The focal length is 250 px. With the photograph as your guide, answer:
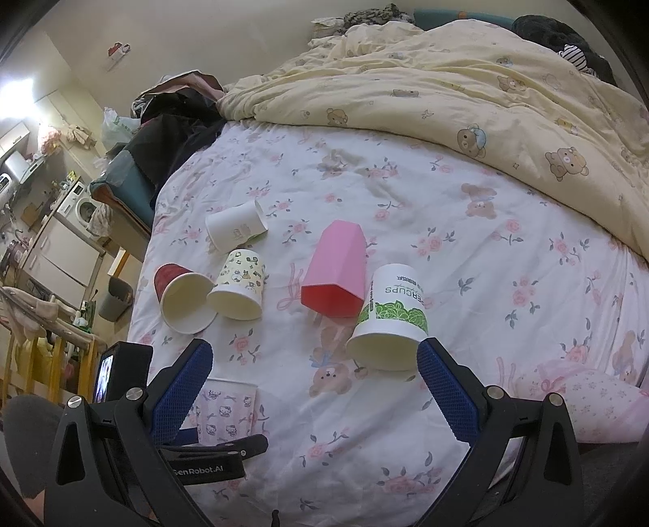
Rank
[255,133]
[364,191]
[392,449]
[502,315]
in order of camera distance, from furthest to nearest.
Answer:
[255,133] > [364,191] > [502,315] > [392,449]

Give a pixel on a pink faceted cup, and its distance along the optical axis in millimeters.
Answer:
(335, 276), 231 millimeters

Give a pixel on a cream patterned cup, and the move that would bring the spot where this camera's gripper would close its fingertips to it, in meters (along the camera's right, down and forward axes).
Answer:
(239,286), offset (-0.085, -0.018, 0.144)

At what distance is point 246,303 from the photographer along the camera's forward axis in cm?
28.2

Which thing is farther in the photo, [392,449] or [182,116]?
[182,116]

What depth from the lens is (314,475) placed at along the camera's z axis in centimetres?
16.9

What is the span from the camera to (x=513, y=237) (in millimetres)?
222

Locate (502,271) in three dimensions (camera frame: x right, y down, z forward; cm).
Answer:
(20.0, 0.2, 21.1)

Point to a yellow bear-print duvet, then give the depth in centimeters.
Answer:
(446,89), 34.7 centimeters

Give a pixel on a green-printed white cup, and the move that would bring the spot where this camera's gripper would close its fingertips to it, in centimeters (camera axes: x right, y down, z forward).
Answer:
(392,320), offset (5.7, 0.2, 5.0)

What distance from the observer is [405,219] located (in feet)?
1.002

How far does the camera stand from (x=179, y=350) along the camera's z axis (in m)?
0.313

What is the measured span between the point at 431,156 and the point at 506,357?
310 mm

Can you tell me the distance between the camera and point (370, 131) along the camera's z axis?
43.2 cm

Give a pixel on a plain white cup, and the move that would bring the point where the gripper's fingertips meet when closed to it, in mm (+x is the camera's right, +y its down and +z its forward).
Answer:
[235,229], offset (-118, -96, 226)

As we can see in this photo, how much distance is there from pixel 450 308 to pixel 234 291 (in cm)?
22.9

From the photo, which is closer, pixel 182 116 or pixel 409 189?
pixel 409 189

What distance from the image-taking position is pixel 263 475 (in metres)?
0.182

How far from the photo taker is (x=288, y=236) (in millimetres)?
367

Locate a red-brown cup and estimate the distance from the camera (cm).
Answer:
(183, 300), 30.9 cm

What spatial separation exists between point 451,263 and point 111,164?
31.57 inches

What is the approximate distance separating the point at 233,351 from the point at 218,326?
50 millimetres

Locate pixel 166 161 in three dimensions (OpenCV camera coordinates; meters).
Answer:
(-0.528, -0.387, 0.713)
